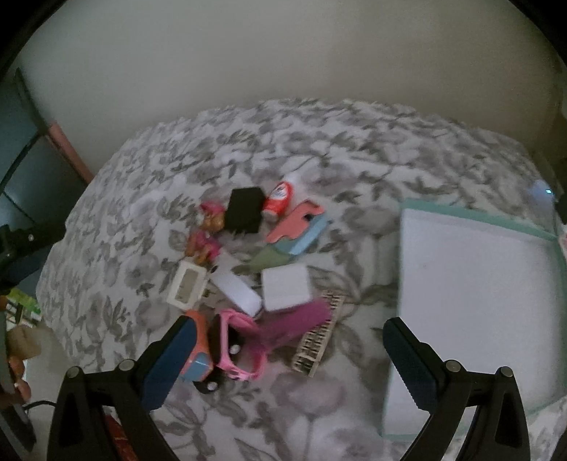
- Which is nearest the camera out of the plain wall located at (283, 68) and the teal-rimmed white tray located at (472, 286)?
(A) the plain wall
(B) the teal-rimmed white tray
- (B) the teal-rimmed white tray
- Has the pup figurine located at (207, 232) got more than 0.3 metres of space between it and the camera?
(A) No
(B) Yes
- (A) No
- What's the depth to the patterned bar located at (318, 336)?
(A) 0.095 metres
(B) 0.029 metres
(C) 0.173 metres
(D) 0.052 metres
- (C) 0.173 metres
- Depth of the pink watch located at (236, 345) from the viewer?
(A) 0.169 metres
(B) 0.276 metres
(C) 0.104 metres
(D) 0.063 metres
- (A) 0.169 metres
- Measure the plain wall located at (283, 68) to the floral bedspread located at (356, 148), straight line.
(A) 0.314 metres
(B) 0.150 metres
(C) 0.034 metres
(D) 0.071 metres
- (A) 0.314 metres
